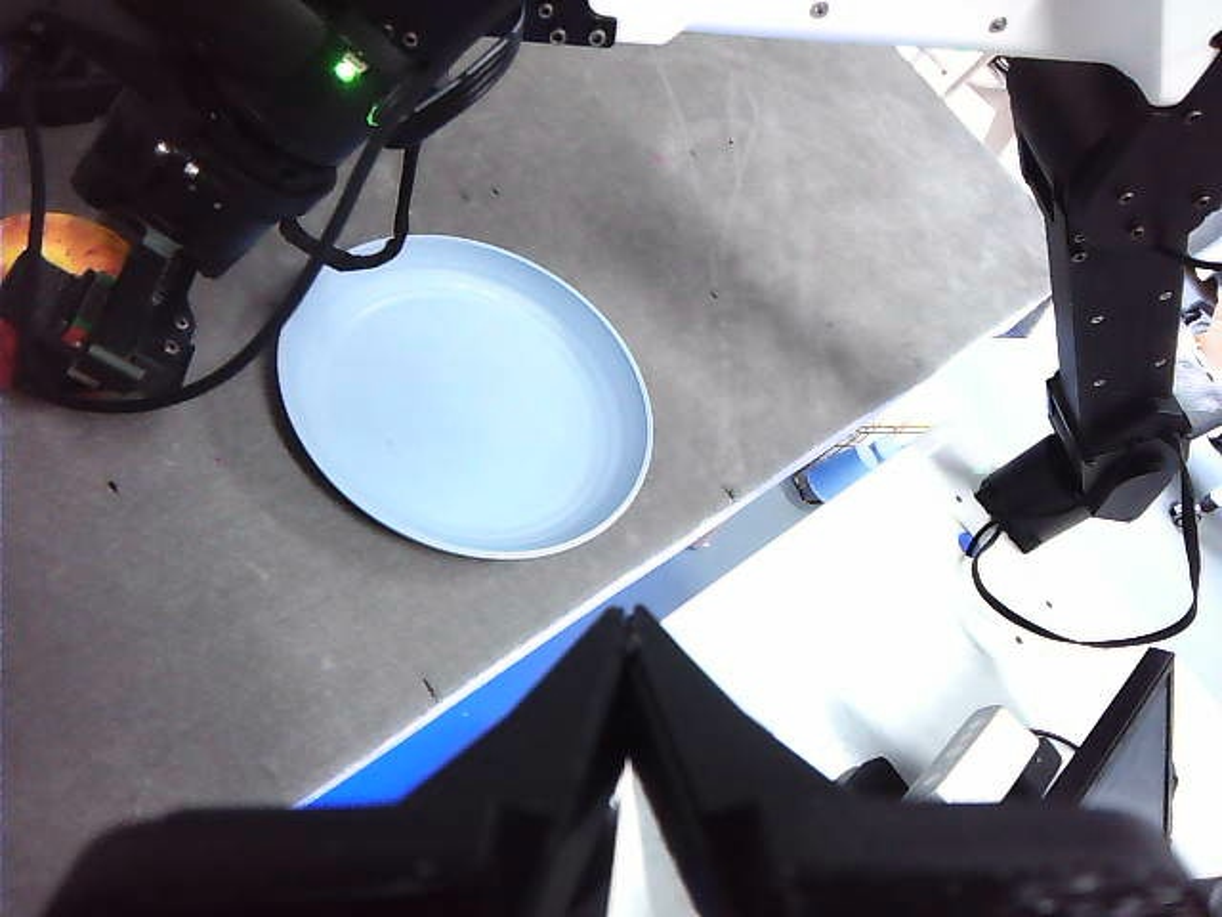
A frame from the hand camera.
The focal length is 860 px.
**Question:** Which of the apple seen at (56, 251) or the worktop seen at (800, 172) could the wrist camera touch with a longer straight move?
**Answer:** The worktop.

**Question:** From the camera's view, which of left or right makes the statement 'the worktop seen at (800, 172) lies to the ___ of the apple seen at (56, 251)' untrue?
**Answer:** Left.

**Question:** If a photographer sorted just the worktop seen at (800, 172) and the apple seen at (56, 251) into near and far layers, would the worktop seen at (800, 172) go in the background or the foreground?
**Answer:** The background.

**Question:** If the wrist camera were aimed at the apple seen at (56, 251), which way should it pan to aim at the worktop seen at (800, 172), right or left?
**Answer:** Right.

